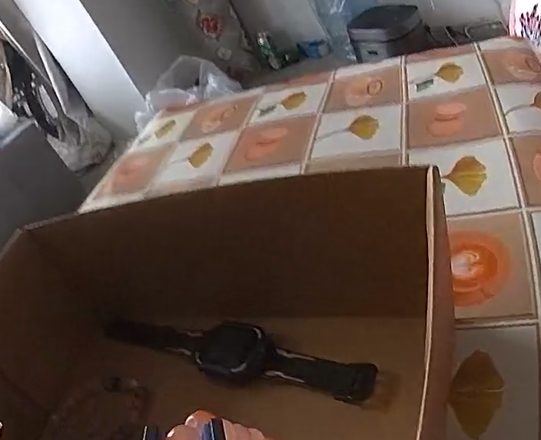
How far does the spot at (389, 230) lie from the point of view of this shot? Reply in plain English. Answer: The spot at (389, 230) appears at a camera distance of 247 millimetres.
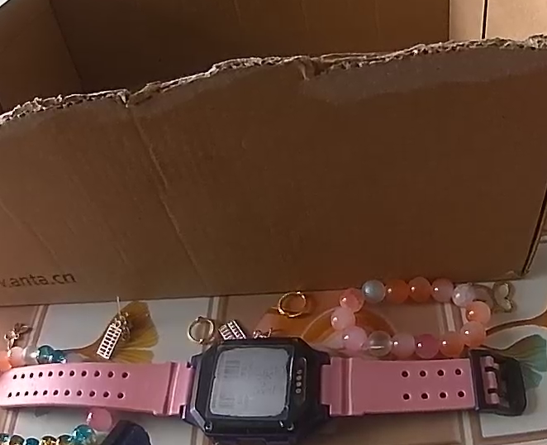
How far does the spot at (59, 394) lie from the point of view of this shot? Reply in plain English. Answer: The spot at (59, 394) appears at a camera distance of 195 millimetres.
